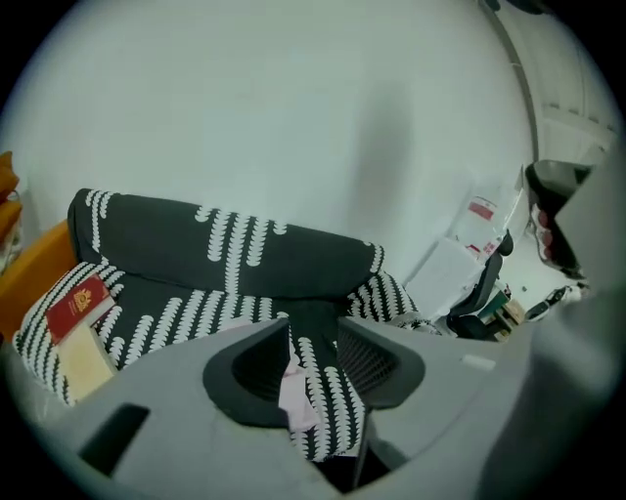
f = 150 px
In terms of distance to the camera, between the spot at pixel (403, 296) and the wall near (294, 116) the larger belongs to the spot at pixel (403, 296).
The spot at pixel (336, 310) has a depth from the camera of sixty-two centimetres.
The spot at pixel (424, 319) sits forty-five centimetres from the camera.
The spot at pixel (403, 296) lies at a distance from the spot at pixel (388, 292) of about seven centimetres.
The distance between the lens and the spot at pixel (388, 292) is fifty-nine centimetres.
